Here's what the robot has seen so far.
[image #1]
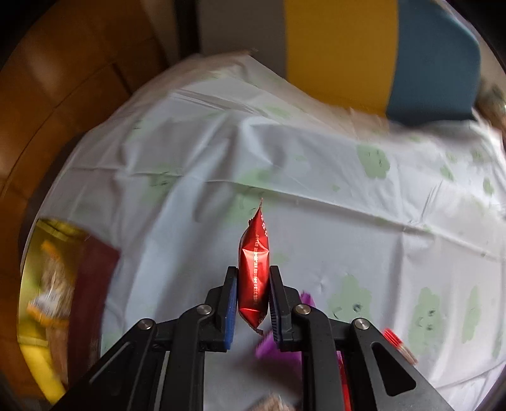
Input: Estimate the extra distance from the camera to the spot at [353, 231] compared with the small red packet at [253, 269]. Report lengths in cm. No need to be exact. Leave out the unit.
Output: 5
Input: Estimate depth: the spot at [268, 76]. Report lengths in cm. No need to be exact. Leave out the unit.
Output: 45
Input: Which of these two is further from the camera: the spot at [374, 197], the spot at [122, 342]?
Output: spot at [374, 197]
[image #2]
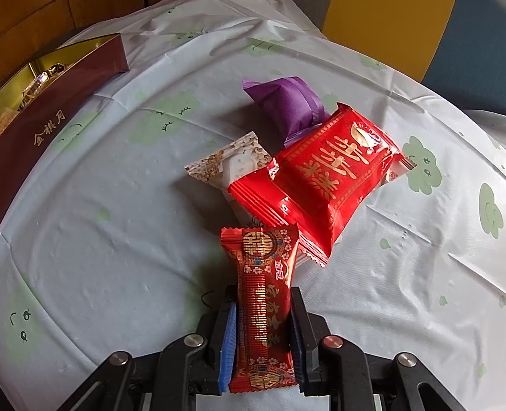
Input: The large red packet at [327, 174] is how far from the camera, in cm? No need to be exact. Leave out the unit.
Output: 13
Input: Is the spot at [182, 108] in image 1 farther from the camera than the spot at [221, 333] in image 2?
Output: Yes.
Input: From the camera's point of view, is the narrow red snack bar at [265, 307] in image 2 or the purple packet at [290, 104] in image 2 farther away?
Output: purple packet
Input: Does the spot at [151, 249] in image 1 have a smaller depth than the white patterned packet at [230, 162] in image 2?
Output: No.
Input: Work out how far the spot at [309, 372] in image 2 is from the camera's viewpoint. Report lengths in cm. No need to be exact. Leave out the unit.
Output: 6
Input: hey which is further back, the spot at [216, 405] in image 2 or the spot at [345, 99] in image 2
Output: spot at [345, 99] in image 2
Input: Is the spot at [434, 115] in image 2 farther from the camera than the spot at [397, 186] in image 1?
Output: Yes.
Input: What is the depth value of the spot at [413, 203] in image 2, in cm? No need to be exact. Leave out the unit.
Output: 15
